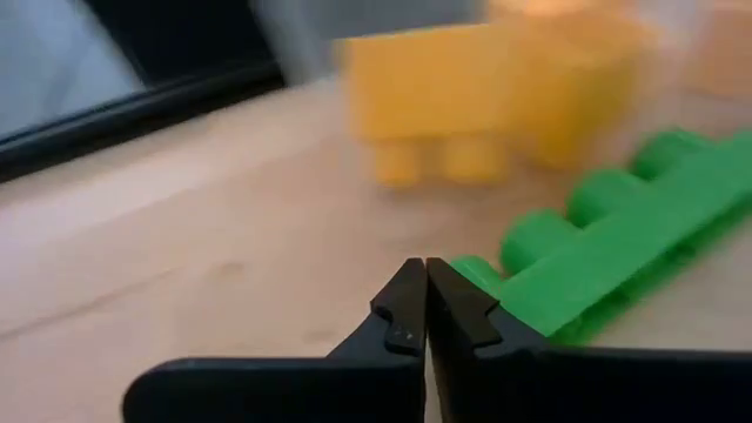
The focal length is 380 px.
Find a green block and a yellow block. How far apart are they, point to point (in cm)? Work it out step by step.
Green block: pixel (585, 262), depth ~ 11.6 cm
Yellow block: pixel (421, 74), depth ~ 14.2 cm
Difference across the image ~ 8.2 cm
Depth difference = 14.2 - 11.6 = 2.6 cm
Distance = sqrt(difference across the image**2 + depth difference**2) = sqrt(8.2**2 + 2.6**2) = 8.6 cm
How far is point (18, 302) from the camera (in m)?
0.177
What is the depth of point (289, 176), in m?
0.201
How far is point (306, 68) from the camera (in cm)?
25.7
